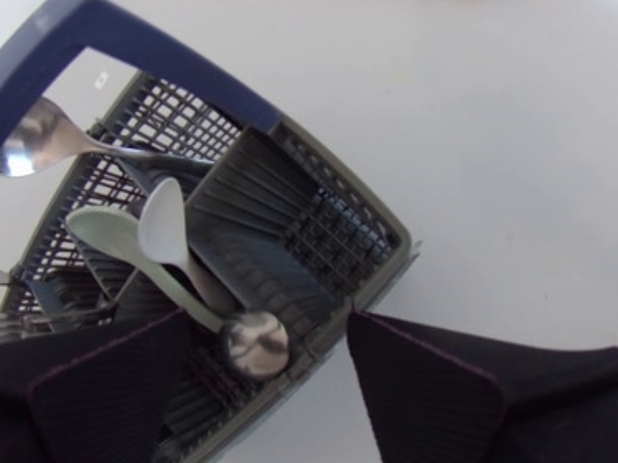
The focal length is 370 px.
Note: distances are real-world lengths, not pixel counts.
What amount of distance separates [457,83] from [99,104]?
33.5 cm

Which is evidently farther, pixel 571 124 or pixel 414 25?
pixel 414 25

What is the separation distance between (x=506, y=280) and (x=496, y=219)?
0.127ft

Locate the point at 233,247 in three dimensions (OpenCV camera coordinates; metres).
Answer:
(-0.034, 0.007, 0.164)

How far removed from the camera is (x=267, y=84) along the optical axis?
27.3 centimetres

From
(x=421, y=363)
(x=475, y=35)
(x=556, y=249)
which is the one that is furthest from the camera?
(x=475, y=35)

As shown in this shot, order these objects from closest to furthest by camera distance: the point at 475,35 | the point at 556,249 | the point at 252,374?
the point at 252,374, the point at 556,249, the point at 475,35

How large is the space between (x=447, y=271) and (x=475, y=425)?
0.183 meters

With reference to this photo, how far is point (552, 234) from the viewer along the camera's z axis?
0.205 meters

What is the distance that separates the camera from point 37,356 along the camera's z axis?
0.047 meters

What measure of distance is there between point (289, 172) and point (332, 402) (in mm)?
153

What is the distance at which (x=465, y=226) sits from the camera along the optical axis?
22.3cm

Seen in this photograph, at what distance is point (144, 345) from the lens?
75 mm

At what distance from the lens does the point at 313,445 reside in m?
0.231

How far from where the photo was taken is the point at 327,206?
9.33 inches

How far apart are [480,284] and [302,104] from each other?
0.573 feet

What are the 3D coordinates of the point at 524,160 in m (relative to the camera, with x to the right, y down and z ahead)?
(0.144, -0.045, 0.215)

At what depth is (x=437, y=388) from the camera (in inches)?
2.46

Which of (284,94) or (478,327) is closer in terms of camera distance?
(478,327)

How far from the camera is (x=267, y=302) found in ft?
0.491

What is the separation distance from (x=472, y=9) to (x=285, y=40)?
0.154 metres

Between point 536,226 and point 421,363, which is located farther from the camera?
point 536,226

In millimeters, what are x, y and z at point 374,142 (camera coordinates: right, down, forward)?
(45, -59, 245)
